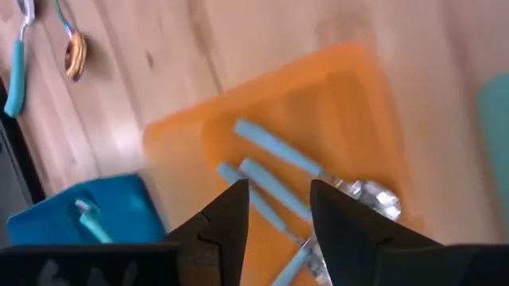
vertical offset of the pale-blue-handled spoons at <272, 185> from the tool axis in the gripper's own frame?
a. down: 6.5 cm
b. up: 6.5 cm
a

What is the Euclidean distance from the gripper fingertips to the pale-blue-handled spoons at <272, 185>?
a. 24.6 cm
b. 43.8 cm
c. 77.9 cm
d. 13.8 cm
d

